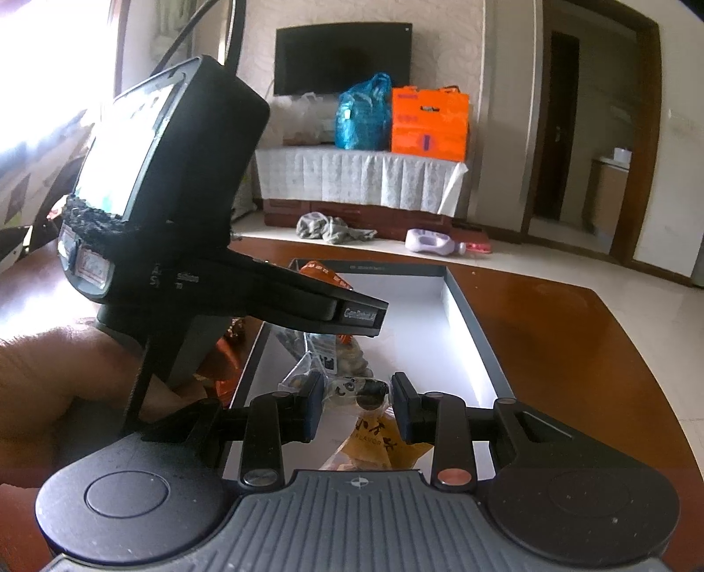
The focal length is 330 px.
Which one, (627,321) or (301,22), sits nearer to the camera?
(627,321)

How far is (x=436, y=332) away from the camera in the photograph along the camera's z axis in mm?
344

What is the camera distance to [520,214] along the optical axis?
217.2cm

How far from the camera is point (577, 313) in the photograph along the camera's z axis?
406mm

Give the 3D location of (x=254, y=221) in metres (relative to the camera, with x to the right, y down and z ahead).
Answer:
(-0.783, -0.563, 2.243)

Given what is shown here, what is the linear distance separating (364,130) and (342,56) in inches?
26.69

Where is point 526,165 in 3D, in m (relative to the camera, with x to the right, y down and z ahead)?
(1.182, -0.954, 1.986)

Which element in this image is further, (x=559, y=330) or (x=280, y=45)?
(x=280, y=45)

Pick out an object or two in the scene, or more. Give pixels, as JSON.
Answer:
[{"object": "small clear packet", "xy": [368, 390]}, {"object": "yellow packet", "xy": [379, 445]}]

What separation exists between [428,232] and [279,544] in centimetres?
197.4

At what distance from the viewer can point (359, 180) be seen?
1.89 meters

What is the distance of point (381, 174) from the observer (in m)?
1.84

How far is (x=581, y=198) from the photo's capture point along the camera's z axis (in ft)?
10.62

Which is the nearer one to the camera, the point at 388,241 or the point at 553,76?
the point at 388,241

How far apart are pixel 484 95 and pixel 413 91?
0.66m

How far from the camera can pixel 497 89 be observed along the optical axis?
1.76 meters

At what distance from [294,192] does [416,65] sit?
1.27 metres

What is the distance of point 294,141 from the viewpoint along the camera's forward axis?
2091 mm
